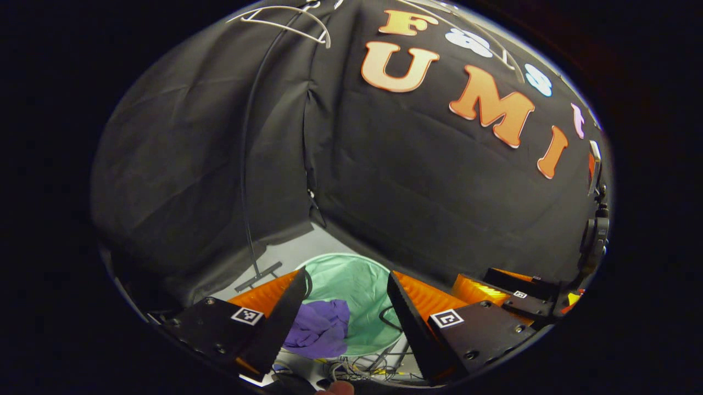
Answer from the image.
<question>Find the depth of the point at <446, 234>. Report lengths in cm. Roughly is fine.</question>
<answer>75 cm</answer>
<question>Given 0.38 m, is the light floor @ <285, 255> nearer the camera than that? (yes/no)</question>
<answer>No</answer>
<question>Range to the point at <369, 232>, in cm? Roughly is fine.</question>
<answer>97 cm</answer>
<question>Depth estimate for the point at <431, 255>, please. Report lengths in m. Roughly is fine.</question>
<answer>0.86 m</answer>
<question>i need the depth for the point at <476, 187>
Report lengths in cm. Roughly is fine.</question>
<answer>58 cm</answer>
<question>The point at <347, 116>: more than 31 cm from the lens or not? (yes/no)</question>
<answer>Yes</answer>
